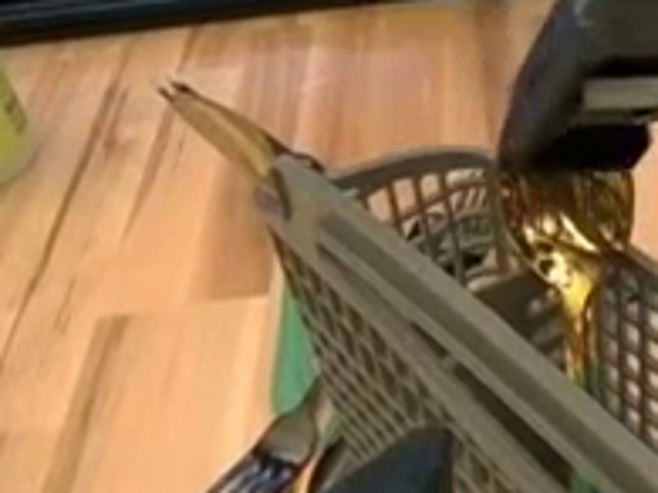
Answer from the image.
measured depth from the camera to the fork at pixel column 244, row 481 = 46.7 cm
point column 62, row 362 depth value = 56.3 cm
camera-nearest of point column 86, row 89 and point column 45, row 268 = point column 45, row 268
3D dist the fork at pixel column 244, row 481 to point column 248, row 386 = 6.6 cm
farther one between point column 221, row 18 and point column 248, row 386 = point column 221, row 18
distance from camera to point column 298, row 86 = 71.5 cm
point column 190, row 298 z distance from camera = 57.9 cm
